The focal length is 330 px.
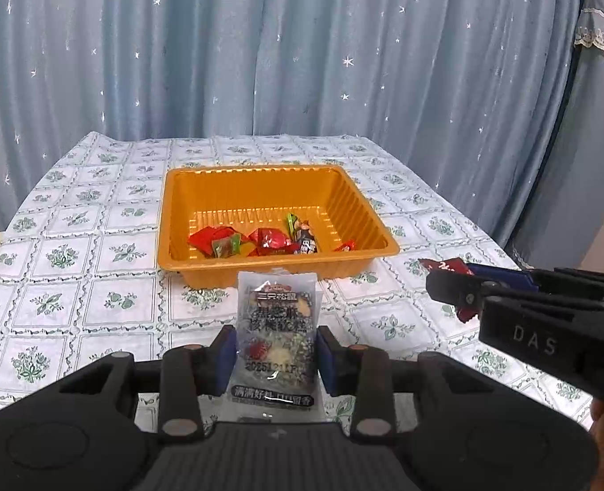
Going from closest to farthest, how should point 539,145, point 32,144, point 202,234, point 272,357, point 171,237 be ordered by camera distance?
1. point 272,357
2. point 171,237
3. point 202,234
4. point 32,144
5. point 539,145

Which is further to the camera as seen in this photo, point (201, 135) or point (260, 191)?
point (201, 135)

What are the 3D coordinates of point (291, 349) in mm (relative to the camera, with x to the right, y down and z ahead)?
(-4, 47, 143)

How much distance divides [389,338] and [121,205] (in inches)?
17.30

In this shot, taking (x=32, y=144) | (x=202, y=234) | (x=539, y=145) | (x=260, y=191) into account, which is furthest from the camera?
(x=539, y=145)

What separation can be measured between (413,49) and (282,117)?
1.580 feet

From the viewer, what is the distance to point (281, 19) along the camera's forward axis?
67.0 cm

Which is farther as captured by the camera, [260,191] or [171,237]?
[260,191]

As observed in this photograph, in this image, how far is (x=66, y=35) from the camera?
1.691 ft

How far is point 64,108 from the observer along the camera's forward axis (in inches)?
24.71

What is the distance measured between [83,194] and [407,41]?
3.168 ft

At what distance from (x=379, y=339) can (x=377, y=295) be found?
0.071 metres

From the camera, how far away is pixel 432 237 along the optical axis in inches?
20.84

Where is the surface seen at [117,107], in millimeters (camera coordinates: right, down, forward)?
(-458, -354, 692)

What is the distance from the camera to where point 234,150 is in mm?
714

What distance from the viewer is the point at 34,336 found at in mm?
266

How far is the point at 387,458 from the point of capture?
0.051 metres

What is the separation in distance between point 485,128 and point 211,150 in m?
1.089

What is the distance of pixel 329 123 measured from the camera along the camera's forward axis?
893mm

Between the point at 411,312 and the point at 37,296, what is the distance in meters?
0.469

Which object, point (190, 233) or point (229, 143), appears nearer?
point (190, 233)

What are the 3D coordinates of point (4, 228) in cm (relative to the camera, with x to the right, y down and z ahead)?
(-91.9, -5.9, 71.7)

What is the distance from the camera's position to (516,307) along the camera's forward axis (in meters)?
0.106
